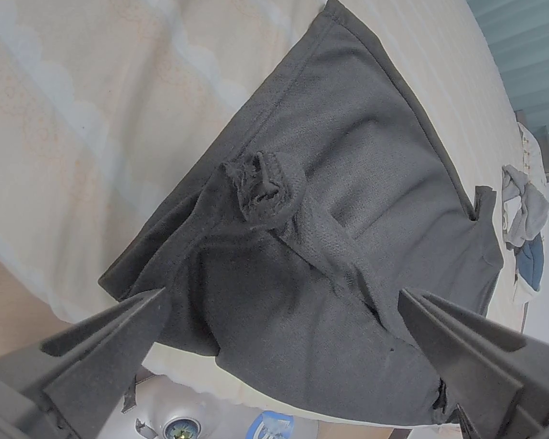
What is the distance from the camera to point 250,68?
138 mm

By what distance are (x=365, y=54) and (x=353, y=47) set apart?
0.01 metres

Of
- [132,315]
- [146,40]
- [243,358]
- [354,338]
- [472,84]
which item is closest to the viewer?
[132,315]

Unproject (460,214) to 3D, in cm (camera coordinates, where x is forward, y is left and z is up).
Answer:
(30.5, -26.5, -0.3)

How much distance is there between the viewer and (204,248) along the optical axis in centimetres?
13.0

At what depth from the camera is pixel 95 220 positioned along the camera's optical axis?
102 millimetres

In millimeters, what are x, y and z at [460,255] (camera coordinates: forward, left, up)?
(312, -268, -63)

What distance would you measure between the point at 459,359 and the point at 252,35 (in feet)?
0.64

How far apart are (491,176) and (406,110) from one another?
0.44 metres

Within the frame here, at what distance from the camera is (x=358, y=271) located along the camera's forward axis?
176mm

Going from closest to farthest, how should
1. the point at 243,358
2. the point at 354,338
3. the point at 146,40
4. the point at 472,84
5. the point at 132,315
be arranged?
the point at 132,315, the point at 146,40, the point at 243,358, the point at 354,338, the point at 472,84

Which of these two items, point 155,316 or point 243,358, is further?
point 243,358

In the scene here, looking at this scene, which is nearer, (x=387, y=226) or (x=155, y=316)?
(x=155, y=316)

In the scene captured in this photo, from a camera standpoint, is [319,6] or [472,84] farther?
[472,84]

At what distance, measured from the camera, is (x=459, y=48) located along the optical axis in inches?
15.67

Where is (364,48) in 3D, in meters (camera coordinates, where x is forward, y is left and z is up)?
(0.184, -0.083, 0.153)

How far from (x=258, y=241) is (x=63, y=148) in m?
0.11

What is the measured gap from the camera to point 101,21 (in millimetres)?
88

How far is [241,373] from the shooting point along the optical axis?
151 mm

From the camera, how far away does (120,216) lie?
0.11m

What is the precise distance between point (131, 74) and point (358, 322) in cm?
22.8

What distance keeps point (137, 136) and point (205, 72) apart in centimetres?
5.4

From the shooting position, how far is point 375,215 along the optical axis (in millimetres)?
192
